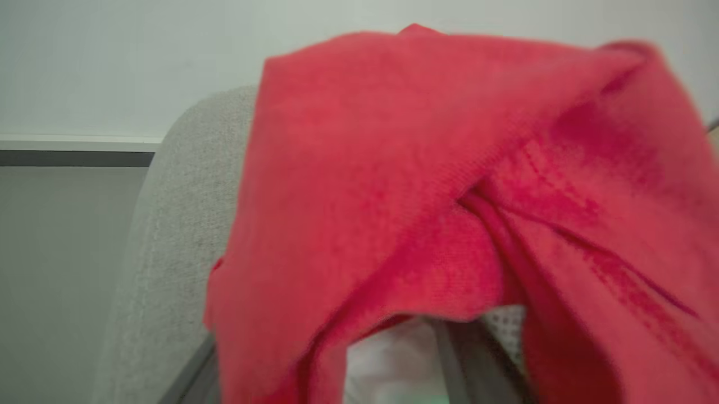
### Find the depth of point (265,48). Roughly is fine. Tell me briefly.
Roughly 0.37 metres from the viewpoint.

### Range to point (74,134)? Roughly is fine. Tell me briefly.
The depth is 0.42 metres.

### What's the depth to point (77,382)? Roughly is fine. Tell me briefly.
Estimated at 0.32 metres.

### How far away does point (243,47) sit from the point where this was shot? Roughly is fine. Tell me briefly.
Maybe 0.37 metres.

